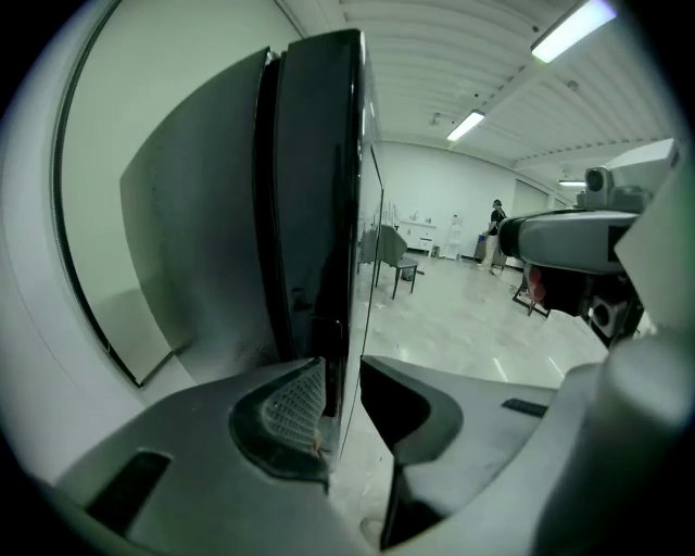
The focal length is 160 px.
Which is the more faraway one, pixel 493,348 or pixel 451,147?
=> pixel 451,147
What is the distance between the camera and pixel 432,317?
=> 1.64 m
Does the camera see pixel 494,303 at a greater distance than pixel 444,228?
=> no
